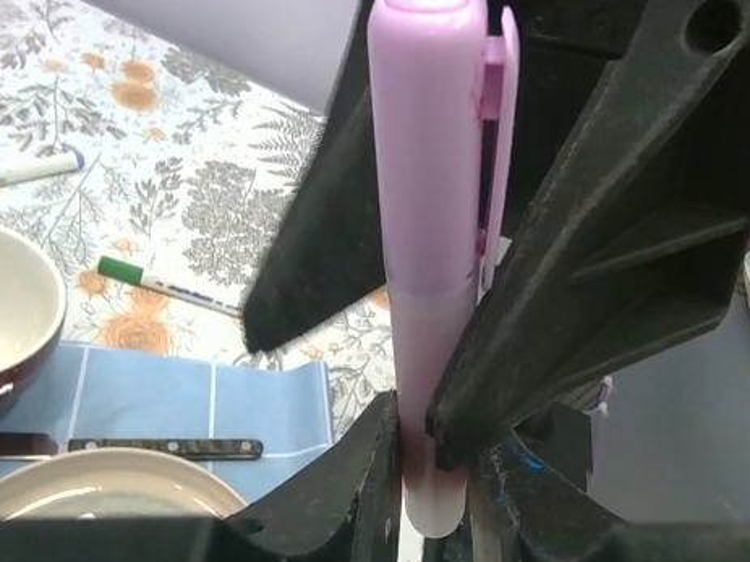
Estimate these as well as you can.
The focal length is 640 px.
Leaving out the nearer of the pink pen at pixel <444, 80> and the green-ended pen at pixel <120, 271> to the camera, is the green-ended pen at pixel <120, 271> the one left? yes
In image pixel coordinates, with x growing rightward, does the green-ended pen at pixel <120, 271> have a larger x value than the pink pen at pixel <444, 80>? no
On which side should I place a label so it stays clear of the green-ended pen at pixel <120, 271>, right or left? right
